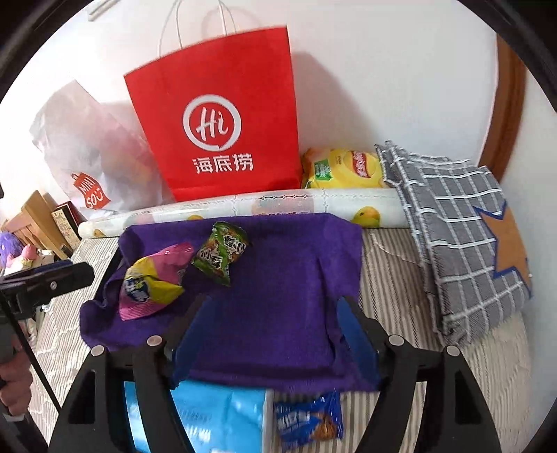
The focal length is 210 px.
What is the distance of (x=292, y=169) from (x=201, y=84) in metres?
0.172

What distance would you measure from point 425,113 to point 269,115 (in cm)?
31.0

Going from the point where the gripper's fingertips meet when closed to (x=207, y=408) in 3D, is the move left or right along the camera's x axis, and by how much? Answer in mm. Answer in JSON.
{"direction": "left", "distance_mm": 51}

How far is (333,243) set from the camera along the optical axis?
248 millimetres

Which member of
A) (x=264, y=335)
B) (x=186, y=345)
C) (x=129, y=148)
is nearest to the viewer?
(x=186, y=345)

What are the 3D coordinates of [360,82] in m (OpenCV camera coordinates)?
(0.143, -0.267, 0.265)

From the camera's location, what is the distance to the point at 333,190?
28.3cm

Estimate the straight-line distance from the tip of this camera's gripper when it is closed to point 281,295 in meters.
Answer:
0.111

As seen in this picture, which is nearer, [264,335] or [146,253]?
[264,335]

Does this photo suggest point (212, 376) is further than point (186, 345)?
Yes

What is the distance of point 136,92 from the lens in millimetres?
192

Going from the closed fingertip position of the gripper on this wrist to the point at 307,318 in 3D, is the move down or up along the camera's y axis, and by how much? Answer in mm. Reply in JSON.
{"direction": "down", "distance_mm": 45}

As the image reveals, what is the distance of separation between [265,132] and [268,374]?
0.275m

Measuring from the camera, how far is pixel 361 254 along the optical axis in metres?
0.250

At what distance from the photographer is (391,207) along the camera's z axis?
0.880ft

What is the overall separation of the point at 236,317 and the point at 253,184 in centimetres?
19.1

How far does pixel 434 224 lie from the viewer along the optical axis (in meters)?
0.200

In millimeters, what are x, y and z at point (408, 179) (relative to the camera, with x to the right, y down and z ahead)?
(172, -80, 230)

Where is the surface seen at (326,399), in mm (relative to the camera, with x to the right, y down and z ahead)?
(46, 143, 151)

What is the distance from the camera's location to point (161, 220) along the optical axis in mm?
300

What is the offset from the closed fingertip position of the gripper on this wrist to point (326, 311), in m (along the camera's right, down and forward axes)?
(0.052, 0.036, 0.082)

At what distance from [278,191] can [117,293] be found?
283mm

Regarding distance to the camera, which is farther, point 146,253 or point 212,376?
point 146,253

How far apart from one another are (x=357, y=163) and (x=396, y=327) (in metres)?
0.269

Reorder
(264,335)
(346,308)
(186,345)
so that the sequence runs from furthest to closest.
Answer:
(264,335) > (346,308) > (186,345)

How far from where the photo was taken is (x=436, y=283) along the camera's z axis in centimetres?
18.3

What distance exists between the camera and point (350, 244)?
0.818 ft
